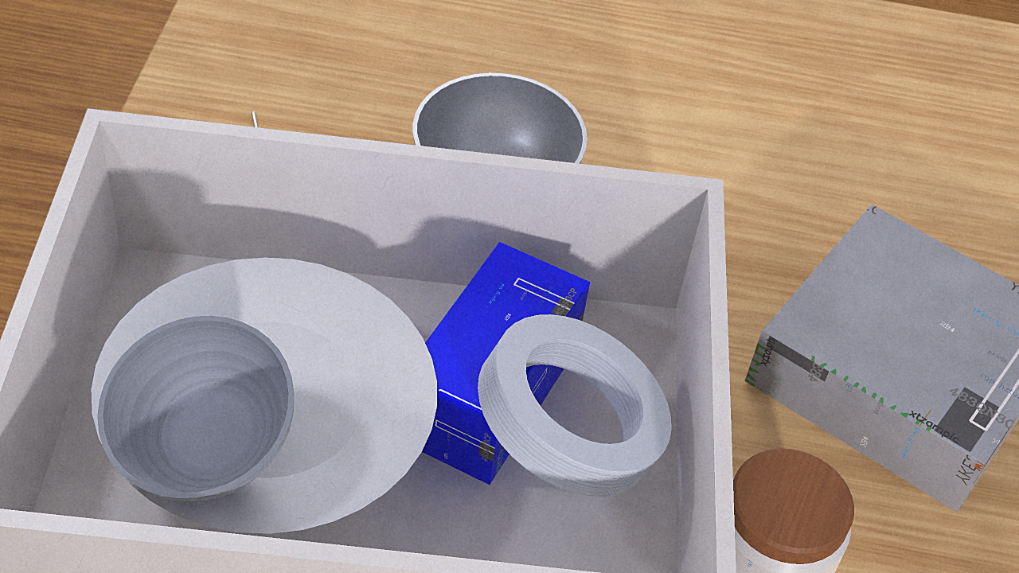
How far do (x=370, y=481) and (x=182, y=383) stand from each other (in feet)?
0.39

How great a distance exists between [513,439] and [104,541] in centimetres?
22.2

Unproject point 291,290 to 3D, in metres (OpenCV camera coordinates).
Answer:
(-0.133, 0.003, 0.913)

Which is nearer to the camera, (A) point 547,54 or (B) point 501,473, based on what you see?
(B) point 501,473

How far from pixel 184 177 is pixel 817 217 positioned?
455 mm

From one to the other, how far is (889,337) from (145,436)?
46.5 cm

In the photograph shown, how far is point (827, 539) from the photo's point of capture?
80.6 cm

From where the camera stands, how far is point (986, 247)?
1094 millimetres

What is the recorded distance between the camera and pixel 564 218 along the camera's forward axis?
3.170ft

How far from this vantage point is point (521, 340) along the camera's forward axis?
0.86 meters

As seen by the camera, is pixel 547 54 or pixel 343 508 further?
pixel 547 54

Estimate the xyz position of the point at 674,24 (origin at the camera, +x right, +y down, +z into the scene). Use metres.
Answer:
(0.135, -0.215, 1.230)

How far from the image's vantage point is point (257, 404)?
0.83m

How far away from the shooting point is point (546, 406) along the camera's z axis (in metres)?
0.96

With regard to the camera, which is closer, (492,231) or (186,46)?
(492,231)

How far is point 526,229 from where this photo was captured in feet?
3.20

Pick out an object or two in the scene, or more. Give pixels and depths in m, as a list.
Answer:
- jar (790, 514): 0.814 m
- box (900, 355): 0.948 m

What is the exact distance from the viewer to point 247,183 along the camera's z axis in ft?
3.16
